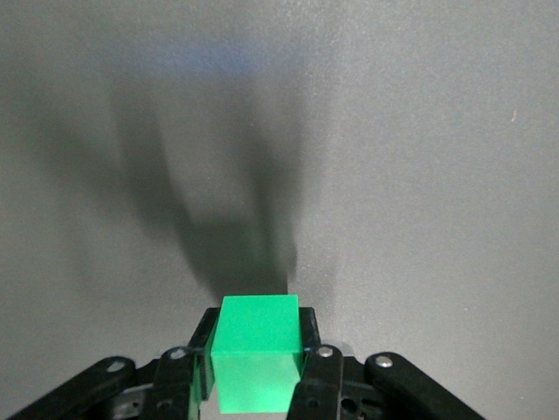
Prompt: Say the depth of the sharp green cube at (257,362). In centimetres, please. Answer in JSON.
Response: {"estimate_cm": 13.0}

Prompt: Say the depth of the spot at pixel (537,191). In centimetres, please. Answer in JSON.
Response: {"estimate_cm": 15.5}

Prompt: Say the depth of the spot at pixel (305,221). In centimetres, please. Answer in JSON.
Response: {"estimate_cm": 15.5}

Prompt: Say the depth of the spot at pixel (141,355). In centimetres, please. Answer in JSON.
Response: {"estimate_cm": 18.3}

Prompt: Say the depth of the spot at pixel (528,386). In centimetres, please. Answer in JSON.
Response: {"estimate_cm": 21.3}

Prompt: Say the depth of the spot at pixel (460,362). In centimetres, please. Answer in JSON.
Response: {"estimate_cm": 20.1}

Prompt: Please report the distance between the lens and the spot at pixel (407,402). In centimetres, please. Answer in JSON.
Response: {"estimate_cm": 9.2}

Prompt: does the camera sit more than 18 centimeters from the spot at pixel (513,31)
Answer in JSON.
Response: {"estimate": false}

